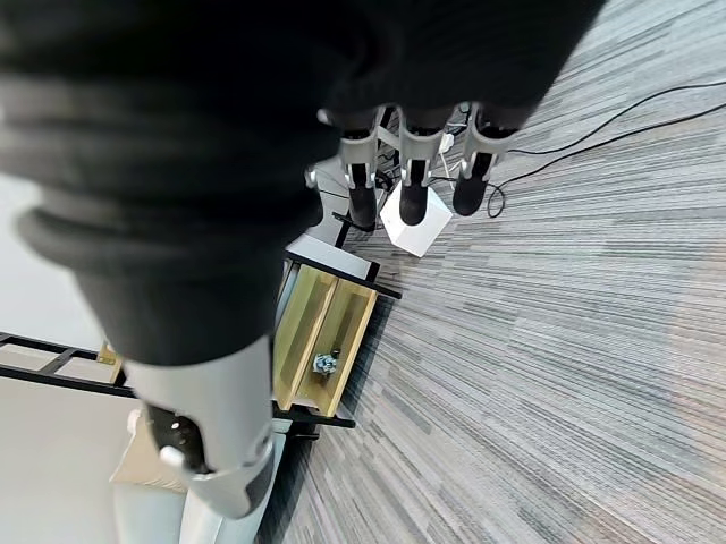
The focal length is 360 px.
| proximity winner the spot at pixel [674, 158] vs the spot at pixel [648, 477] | the spot at pixel [648, 477] |
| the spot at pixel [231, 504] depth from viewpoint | 91 mm |
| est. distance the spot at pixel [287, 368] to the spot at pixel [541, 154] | 1128 mm |
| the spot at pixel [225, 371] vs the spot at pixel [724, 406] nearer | the spot at pixel [225, 371] |
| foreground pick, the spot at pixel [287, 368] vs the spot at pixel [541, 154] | the spot at pixel [541, 154] |
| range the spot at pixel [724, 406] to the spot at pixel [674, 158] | 471 mm |
